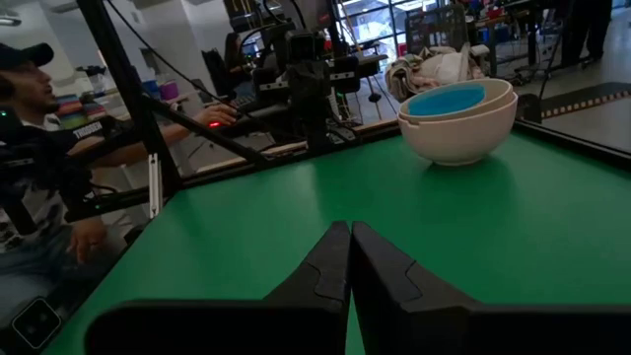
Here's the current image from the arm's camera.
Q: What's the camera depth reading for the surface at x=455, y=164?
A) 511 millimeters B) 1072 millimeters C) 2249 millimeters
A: A) 511 millimeters
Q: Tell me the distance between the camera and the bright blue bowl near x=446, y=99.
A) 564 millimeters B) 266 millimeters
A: A) 564 millimeters
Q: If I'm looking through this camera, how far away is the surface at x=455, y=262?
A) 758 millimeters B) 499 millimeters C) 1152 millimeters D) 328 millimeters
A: D) 328 millimeters
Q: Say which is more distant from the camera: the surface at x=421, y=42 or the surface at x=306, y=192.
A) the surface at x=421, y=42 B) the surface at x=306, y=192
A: A) the surface at x=421, y=42
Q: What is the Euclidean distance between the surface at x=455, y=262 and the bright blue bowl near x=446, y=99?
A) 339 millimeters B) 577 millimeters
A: A) 339 millimeters
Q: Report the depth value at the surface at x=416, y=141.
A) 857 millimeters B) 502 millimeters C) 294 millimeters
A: B) 502 millimeters
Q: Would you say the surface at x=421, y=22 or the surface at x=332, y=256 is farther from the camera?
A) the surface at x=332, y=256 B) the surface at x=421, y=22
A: B) the surface at x=421, y=22
